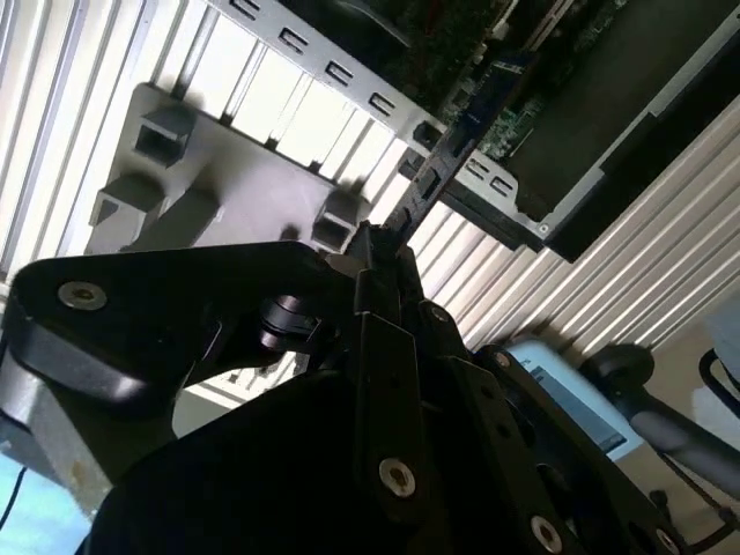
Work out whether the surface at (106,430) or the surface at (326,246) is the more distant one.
The surface at (326,246)

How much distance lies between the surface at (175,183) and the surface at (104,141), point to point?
6.3cm

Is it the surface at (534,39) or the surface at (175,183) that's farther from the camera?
The surface at (175,183)

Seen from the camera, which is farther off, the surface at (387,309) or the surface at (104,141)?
The surface at (104,141)

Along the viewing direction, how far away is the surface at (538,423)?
9.9cm

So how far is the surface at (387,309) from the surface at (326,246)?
26.6cm

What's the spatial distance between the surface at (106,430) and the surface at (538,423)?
8.2cm

